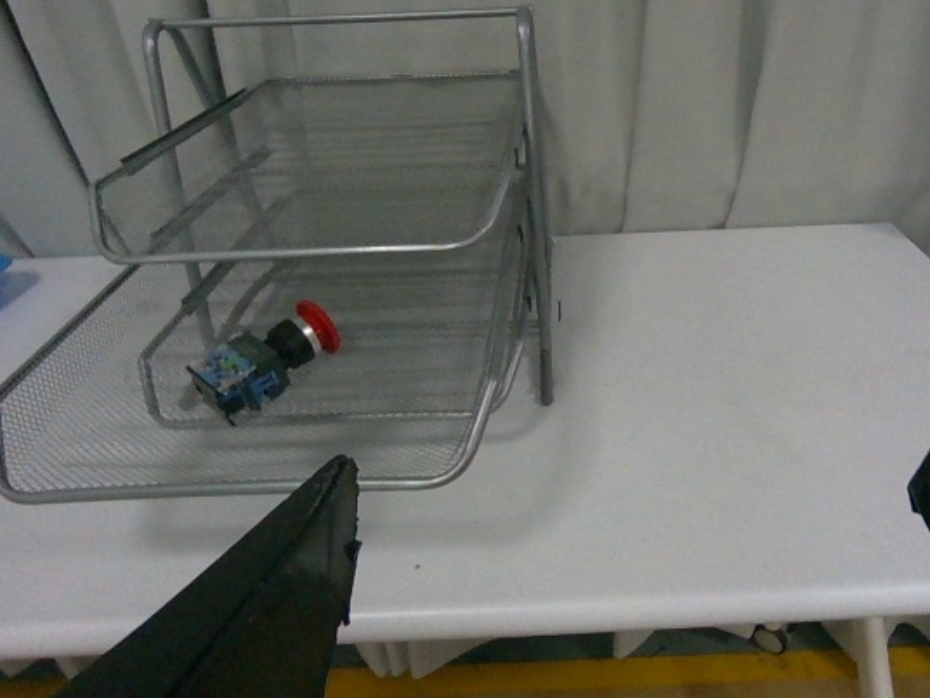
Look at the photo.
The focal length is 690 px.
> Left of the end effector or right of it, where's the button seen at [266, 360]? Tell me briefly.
My answer: left.
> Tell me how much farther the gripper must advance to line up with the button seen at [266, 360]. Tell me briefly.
232 mm ahead.
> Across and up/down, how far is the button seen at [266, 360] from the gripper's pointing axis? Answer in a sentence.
Go 166 mm to the left and 144 mm down.
